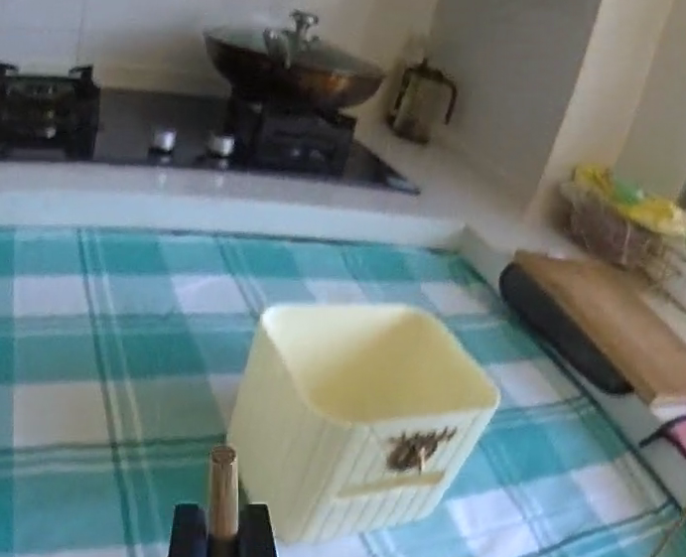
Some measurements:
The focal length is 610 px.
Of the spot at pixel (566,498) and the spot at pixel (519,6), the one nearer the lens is the spot at pixel (566,498).
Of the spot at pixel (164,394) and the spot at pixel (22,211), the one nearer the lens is the spot at pixel (164,394).
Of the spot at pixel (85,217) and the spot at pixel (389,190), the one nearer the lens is the spot at pixel (85,217).
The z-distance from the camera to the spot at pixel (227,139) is 881 millimetres.
